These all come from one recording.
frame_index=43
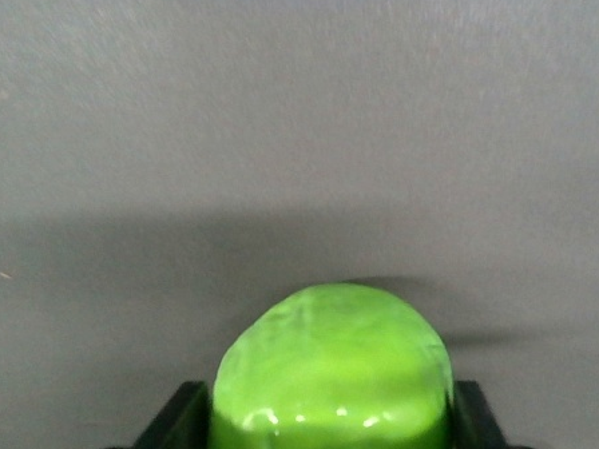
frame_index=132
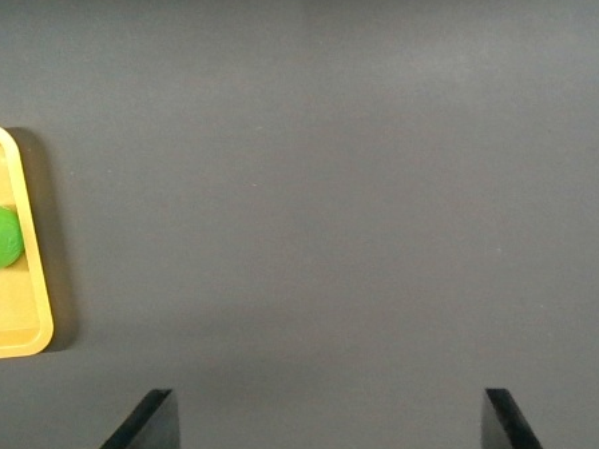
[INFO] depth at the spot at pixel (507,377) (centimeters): 60.2
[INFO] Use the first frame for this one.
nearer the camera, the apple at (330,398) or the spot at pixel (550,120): apple at (330,398)
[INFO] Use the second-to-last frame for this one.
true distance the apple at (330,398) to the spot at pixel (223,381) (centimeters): 3.1
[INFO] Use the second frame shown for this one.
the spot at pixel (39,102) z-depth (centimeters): 60.9
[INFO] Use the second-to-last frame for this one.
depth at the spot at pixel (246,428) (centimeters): 12.8
